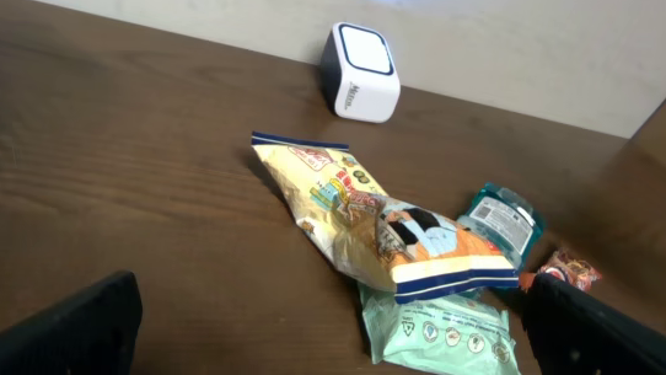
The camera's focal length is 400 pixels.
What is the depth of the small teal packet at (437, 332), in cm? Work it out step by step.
Actual size ≈ 10.6 cm
Edges: (365, 325), (513, 341)
Size in pixels = √((513 − 365)² + (341 − 325)²) = 149 px
Distance from the camera = focal length × actual size ÷ size in pixels = 400 × 10.6 ÷ 149 = 28.5 cm
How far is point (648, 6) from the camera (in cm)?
72.5
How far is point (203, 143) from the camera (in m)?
0.380
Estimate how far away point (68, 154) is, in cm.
31.1
